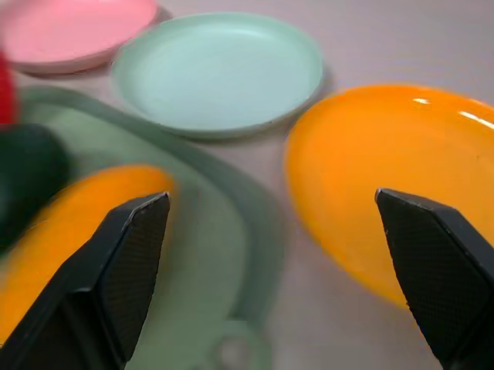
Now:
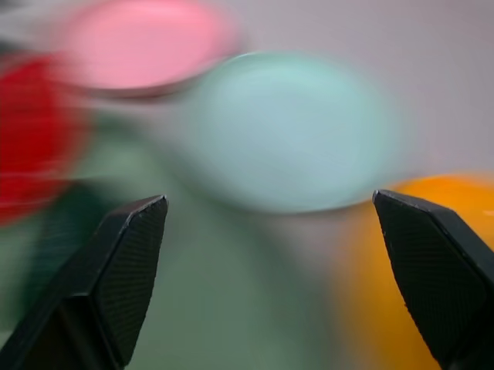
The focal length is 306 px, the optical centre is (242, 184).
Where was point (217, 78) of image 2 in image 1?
[157, 42]
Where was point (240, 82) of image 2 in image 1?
[181, 42]
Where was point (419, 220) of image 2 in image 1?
on the gripper
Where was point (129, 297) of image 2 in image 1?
on the gripper
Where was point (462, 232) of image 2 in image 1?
on the gripper
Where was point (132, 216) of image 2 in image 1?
on the gripper
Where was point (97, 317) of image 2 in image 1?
on the gripper
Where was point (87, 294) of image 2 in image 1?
on the gripper
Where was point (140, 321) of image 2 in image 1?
on the gripper
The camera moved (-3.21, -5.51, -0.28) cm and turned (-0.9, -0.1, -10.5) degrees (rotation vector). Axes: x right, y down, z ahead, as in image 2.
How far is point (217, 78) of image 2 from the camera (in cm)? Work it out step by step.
In image 1: (157, 42)
Lens distortion: small
Corrected for the turn = (157, 42) rotated by (0.9, 0.1, 10.5) degrees = (185, 23)
Parallax in y = 23 − 78 = -55 px
Pixels from centre = 23 − 184 = -161 px
Depth = (focal length × move down − pixels from centre × move ahead) ÷ parallax = (306 × (-5.51) − (-161) × (-0.28)) ÷ (-55) = (-1686.06 − 45.08) ÷ (-55) = -1731.14 ÷ (-55) = 31.5 cm
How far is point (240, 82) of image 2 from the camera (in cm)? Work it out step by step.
In image 1: (181, 42)
Lens distortion: small
Corrected for the turn = (181, 42) rotated by (0.9, 0.1, 10.5) degrees = (209, 27)
Parallax in y = 27 − 82 = -55 px
Pixels from centre = 27 − 184 = -157 px
Depth = (focal length × move down − pixels from centre × move ahead) ÷ parallax = (306 × (-5.51) − (-157) × (-0.28)) ÷ (-55) = (-1686.06 − 43.96) ÷ (-55) = -1730.02 ÷ (-55) = 31.5 cm
